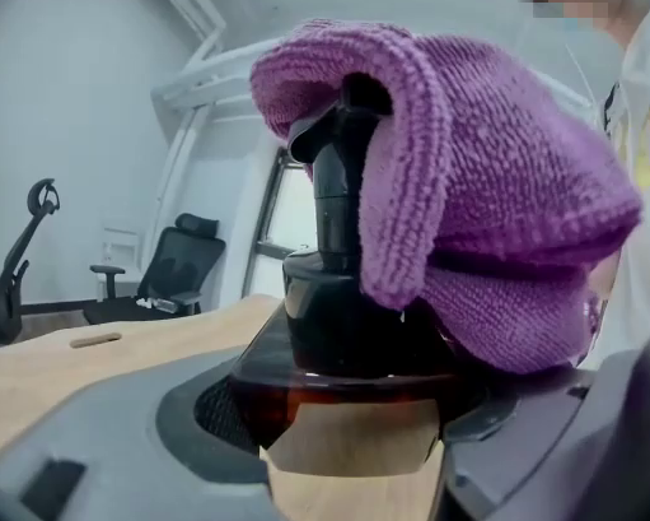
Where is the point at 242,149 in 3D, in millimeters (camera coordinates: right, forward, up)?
(-667, 1332, 863)

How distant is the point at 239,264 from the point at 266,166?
0.816 metres

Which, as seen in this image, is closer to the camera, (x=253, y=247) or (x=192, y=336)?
(x=192, y=336)

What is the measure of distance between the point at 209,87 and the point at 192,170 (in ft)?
2.416

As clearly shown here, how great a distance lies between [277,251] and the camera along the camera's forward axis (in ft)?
5.049

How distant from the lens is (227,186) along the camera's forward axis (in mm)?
1359

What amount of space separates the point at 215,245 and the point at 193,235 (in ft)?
0.643

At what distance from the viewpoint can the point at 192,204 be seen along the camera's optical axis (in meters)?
1.464

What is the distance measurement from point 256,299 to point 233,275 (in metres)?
0.766

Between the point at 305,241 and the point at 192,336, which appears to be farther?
the point at 305,241

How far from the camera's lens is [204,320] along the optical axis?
0.498 meters

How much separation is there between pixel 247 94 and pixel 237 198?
2.729 ft

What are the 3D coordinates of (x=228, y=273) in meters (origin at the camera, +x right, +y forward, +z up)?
(-0.721, 1.371, -0.100)

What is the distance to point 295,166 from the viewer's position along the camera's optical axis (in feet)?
4.925

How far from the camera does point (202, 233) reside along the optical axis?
1288 millimetres

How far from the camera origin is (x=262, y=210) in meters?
1.533

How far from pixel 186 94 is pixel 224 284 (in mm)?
1611

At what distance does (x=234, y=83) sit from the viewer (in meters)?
0.974

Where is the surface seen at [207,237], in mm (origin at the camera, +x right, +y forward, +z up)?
(-848, 1284, 156)

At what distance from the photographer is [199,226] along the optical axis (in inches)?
50.76
